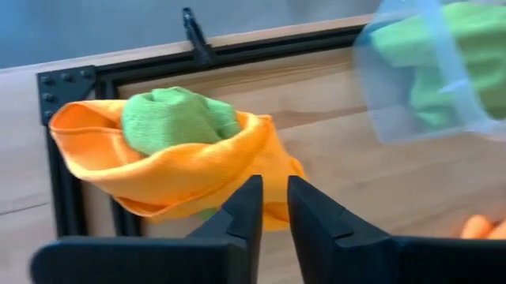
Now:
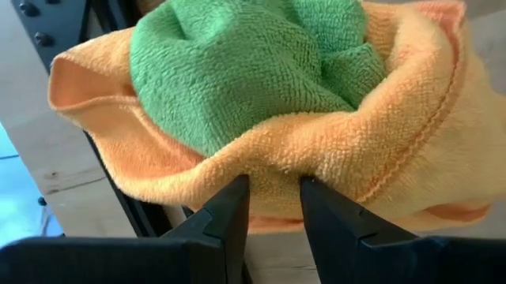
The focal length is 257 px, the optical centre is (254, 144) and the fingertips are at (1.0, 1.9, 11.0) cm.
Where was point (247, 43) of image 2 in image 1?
[189, 108]
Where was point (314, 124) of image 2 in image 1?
[212, 145]
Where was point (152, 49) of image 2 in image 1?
[143, 104]
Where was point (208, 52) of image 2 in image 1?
[172, 107]
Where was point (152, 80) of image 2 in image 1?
[137, 117]
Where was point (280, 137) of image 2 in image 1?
[196, 148]
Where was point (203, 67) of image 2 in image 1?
[169, 112]
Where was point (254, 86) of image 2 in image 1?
[189, 125]
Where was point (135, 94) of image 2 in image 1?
[119, 126]
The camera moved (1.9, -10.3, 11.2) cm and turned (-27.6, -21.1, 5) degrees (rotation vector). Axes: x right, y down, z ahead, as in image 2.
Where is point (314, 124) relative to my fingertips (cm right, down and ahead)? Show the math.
Same point in image 1: (212, 145)
Lens distortion: small
Corrected for the turn = (212, 145) rotated by (27.6, 21.1, -5) degrees = (305, 9)
Shift in y = 9 - 124 = -115 px
Pixels from centre = 9 - 144 = -135 px
Depth = (focal length * move down - pixels from centre * move ahead) / shift = (257 * (-10.3) - (-135) * 11.2) / (-115) = (-2647.1 - (-1512)) / (-115) = -1135.1 / (-115) = 9.9 cm
Right of the camera = (x - centre x) * depth / focal length = (314 - 254) * 9.9 / 257 = 2.3 cm
Down from the camera = (y - centre y) * depth / focal length = (124 - 144) * 9.9 / 257 = -0.8 cm
From the fingertips = (right, down, depth) - fingertips = (2.3, -0.8, 9.9) - (1.0, 1.9, 11.0) = (1.3, -2.7, -1.1) cm
Between the fingers? no
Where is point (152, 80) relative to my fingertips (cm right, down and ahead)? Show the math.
Same point in image 1: (137, 117)
Lens distortion: small
Corrected for the turn = (137, 117) rotated by (27.6, 21.1, -5) degrees = (222, -9)
Shift in y = -9 - 80 = -89 px
Pixels from centre = -9 - 144 = -153 px
Depth = (focal length * move down - pixels from centre * move ahead) / shift = (257 * (-10.3) - (-153) * 11.2) / (-89) = (-2647.1 - (-1713.6)) / (-89) = -933.5 / (-89) = 10.5 cm
Right of the camera = (x - centre x) * depth / focal length = (152 - 254) * 10.5 / 257 = -4.2 cm
Down from the camera = (y - centre y) * depth / focal length = (80 - 144) * 10.5 / 257 = -2.6 cm
From the fingertips = (right, down, depth) - fingertips = (-4.2, -2.6, 10.5) - (1.0, 1.9, 11.0) = (-5.2, -4.5, -0.5) cm
Between the fingers? no
